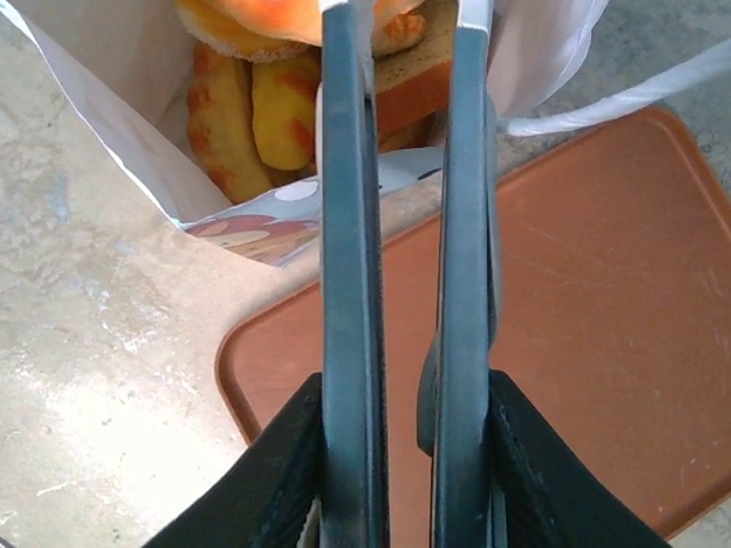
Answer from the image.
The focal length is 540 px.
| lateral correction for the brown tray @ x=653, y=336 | Right |
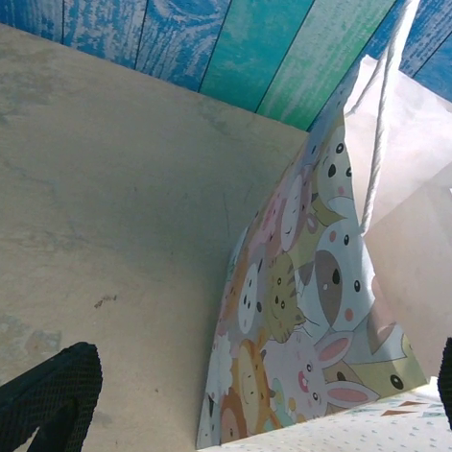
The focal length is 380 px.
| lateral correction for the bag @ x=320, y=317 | Right |
